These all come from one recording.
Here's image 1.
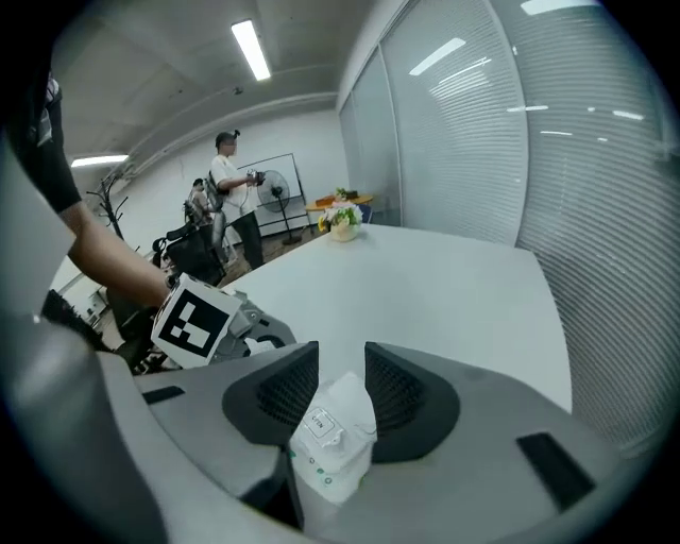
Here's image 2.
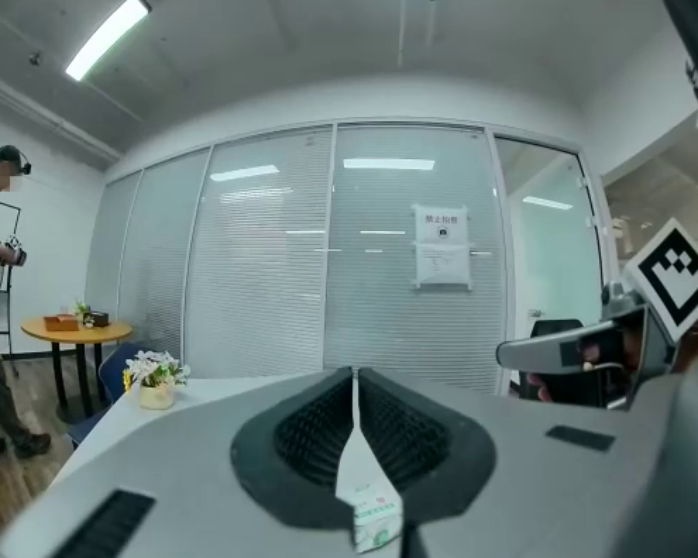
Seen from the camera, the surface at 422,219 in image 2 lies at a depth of 1226 mm.
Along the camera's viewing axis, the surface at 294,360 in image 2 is 1308 mm out.
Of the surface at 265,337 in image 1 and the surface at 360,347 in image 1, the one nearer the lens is the surface at 265,337 in image 1.
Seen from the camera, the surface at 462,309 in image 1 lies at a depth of 333 mm.
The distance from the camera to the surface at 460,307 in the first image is 340 mm.
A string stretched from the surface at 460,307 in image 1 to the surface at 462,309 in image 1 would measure 8 mm.
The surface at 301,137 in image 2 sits 1408 mm from the camera.
